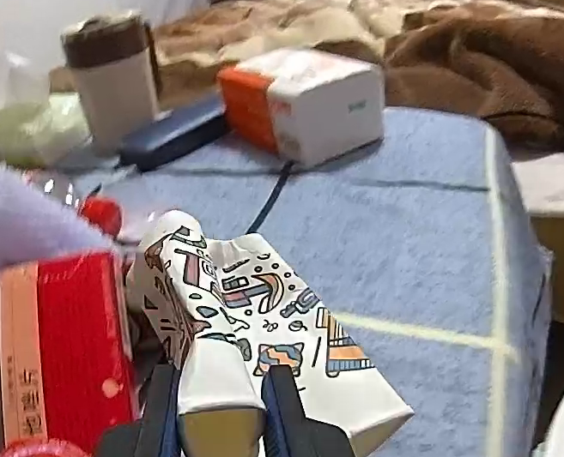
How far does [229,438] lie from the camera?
106mm

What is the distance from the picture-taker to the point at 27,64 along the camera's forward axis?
1.618 feet

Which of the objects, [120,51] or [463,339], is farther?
[120,51]

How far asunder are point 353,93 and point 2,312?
1.020ft

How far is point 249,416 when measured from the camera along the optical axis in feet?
0.344

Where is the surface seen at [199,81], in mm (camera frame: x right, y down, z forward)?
(-134, -248, 858)

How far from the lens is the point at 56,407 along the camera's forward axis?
19.1 centimetres

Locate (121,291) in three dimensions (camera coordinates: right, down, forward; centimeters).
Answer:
(-7.0, 2.7, 22.4)

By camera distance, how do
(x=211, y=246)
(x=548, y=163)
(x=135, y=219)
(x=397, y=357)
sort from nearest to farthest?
1. (x=211, y=246)
2. (x=397, y=357)
3. (x=135, y=219)
4. (x=548, y=163)

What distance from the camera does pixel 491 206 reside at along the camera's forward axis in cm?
34.0

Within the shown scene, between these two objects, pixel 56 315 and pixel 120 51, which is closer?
pixel 56 315

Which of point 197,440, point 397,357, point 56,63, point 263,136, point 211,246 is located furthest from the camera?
point 56,63

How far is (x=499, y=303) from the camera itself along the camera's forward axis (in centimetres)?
26.1

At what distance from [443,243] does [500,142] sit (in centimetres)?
19.2

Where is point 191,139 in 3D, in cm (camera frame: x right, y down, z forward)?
(-8.3, -8.3, 48.0)

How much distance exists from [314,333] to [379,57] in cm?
70.6

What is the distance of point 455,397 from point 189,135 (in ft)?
1.147

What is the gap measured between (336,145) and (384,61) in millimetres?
412

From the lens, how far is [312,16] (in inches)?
35.51

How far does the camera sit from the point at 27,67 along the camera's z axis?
49.4 cm

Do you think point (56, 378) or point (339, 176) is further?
point (339, 176)

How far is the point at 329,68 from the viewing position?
418mm

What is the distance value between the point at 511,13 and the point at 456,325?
886 millimetres
